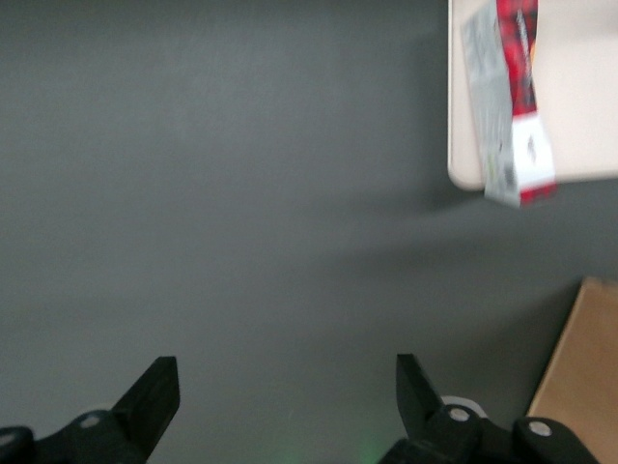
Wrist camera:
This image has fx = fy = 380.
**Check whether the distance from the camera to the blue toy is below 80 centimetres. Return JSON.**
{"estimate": null}

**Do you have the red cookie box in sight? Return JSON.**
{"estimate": true}

